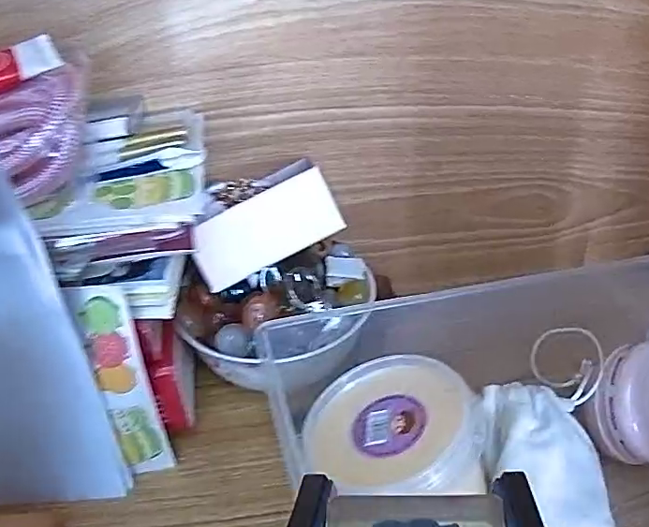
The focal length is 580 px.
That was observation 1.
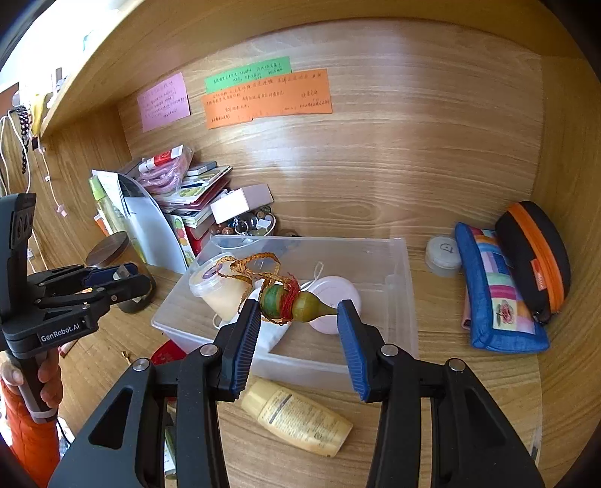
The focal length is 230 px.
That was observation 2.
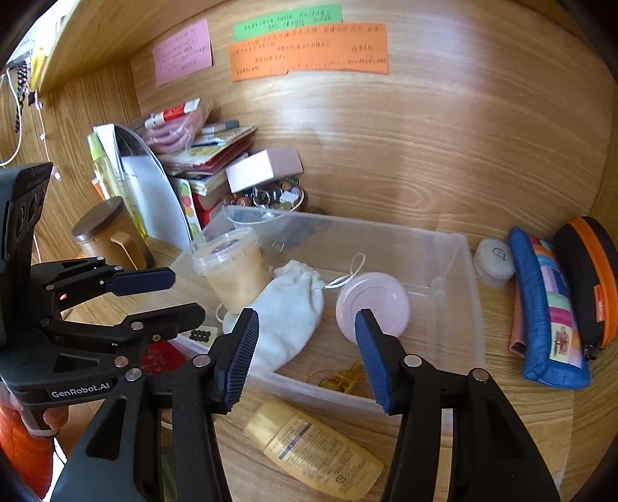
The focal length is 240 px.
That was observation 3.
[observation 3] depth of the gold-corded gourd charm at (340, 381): 16.6 cm
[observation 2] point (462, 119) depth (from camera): 20.4 cm
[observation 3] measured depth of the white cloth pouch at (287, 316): 18.4 cm
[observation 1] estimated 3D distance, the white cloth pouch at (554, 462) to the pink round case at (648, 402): 6.3 cm
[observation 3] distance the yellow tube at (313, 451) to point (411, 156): 30.1 cm
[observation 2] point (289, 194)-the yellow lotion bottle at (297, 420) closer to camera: the yellow lotion bottle at (297, 420)
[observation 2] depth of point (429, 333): 22.8 cm
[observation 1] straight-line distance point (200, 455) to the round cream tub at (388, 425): 12.5 cm
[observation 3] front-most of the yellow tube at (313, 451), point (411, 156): the yellow tube at (313, 451)
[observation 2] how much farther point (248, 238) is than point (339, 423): 14.9 cm
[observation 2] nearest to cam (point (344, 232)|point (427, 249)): point (427, 249)
